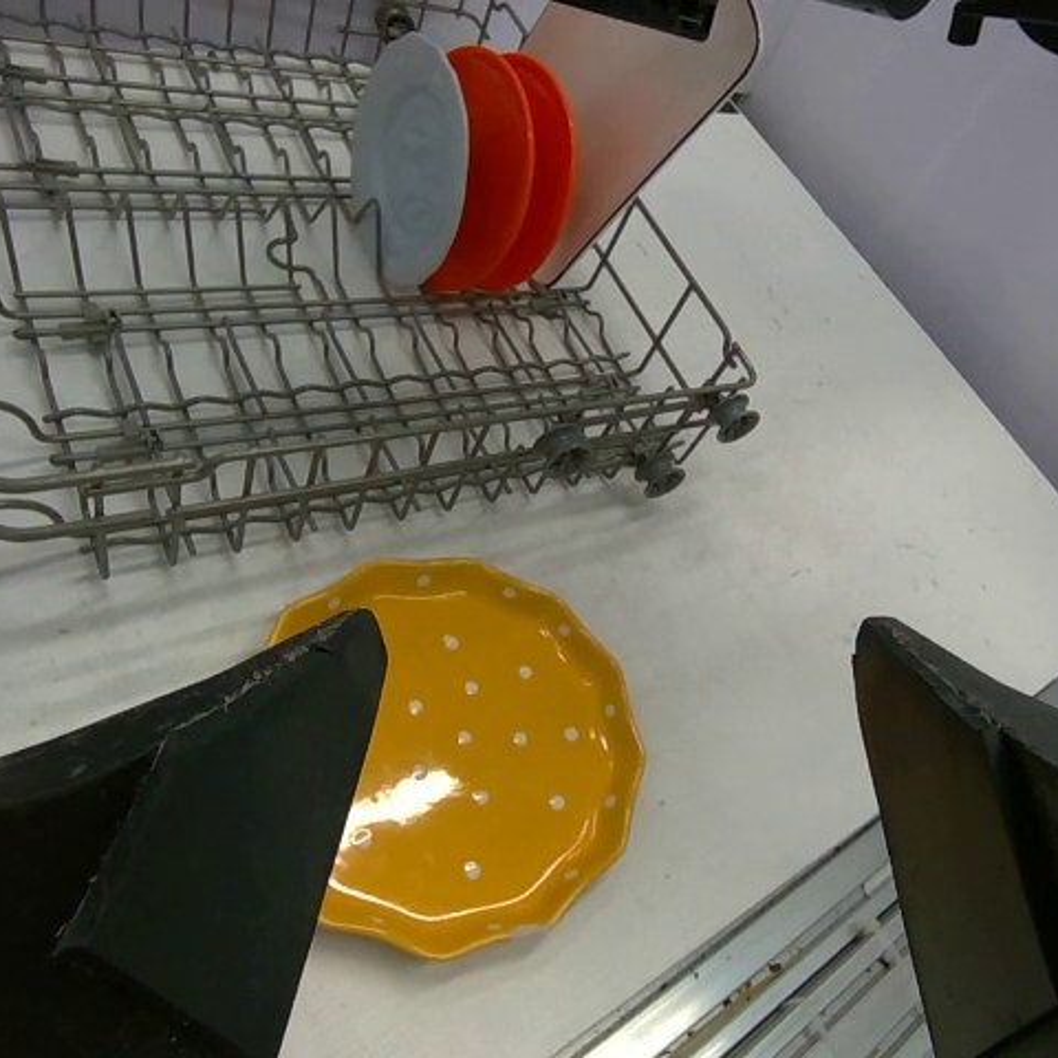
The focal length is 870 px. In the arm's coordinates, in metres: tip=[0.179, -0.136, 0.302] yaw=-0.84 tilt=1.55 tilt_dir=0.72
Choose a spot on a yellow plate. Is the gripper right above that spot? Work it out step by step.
Yellow plate: pixel (501, 770)
Where the gripper would land: (336, 963)
Error right in the image: about 0.058 m
Error up in the image: about 0.092 m
Image right, in the arm's axes = (cos(yaw), sin(yaw)) = (cos(-0.84), sin(-0.84)) = (0.667, -0.745)
Image up, in the arm's axes = (-sin(yaw), cos(yaw)) = (0.745, 0.667)
Move = error right * image right + error up * image up = 0.058 * (0.667, -0.745) + 0.092 * (0.745, 0.667) = (0.107, 0.018) m
New position = tip + move = (0.179, -0.136) + (0.107, 0.018) = (0.286, -0.118) m
Distance to move = sqrt(0.107^2 + 0.018^2) = 0.109 m
Lined up (within 0.02 m)? 0.109 >= 0.02, so no
